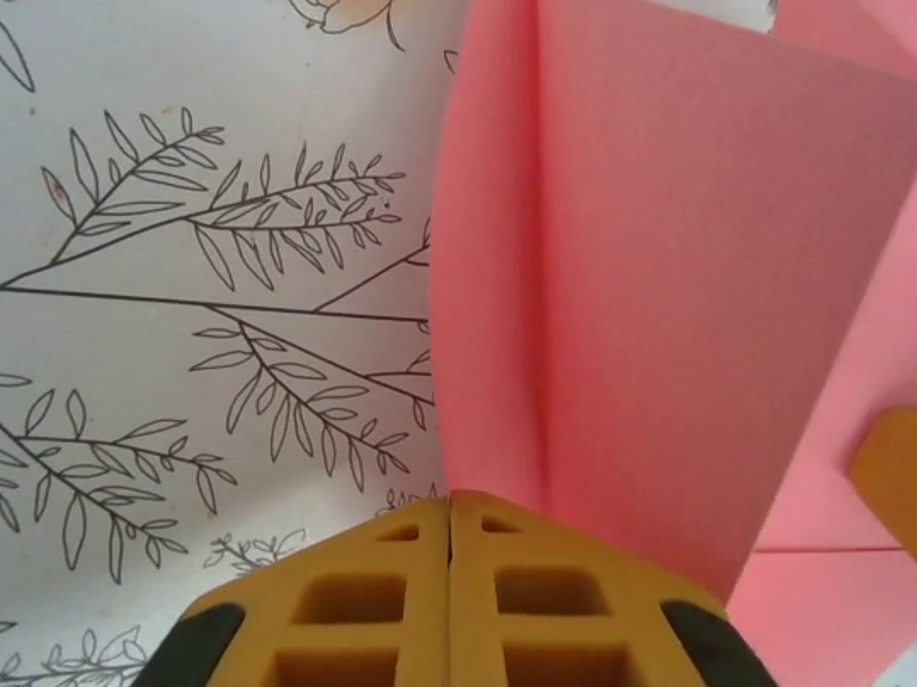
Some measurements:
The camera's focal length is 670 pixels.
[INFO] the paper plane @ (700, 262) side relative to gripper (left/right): right
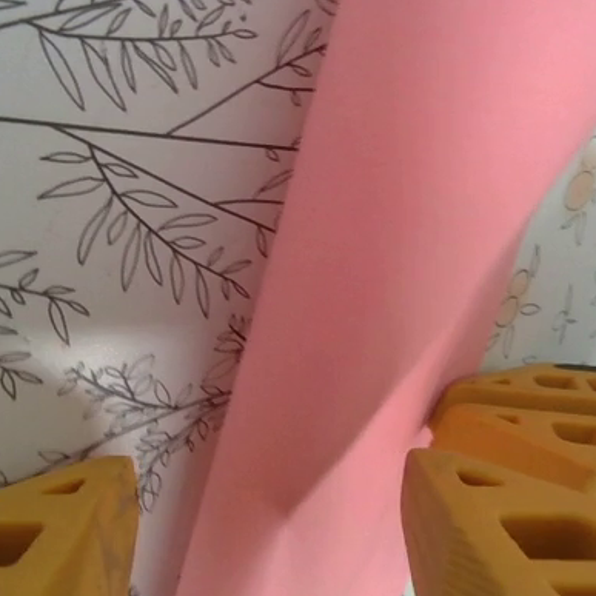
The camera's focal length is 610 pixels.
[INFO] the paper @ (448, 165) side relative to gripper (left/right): right
